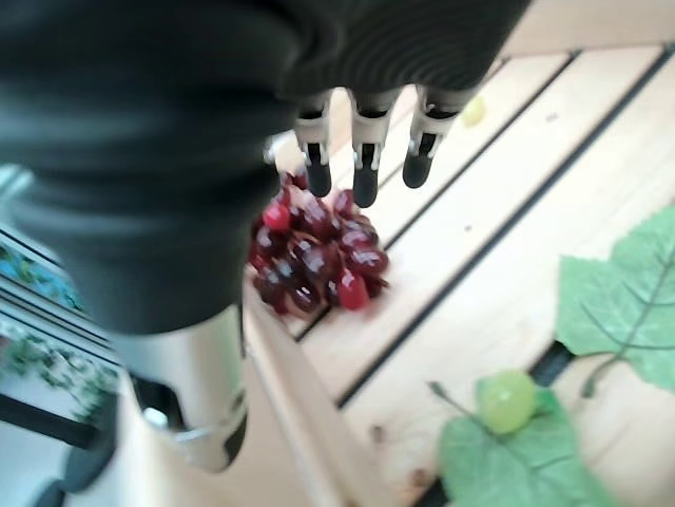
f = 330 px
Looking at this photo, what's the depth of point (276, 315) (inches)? 11.3
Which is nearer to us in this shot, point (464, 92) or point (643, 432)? point (464, 92)
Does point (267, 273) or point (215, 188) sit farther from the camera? point (267, 273)
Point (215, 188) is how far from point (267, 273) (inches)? 9.3
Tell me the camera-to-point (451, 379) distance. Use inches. 8.0
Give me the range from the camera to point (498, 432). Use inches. 6.9
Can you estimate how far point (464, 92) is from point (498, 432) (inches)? 6.5
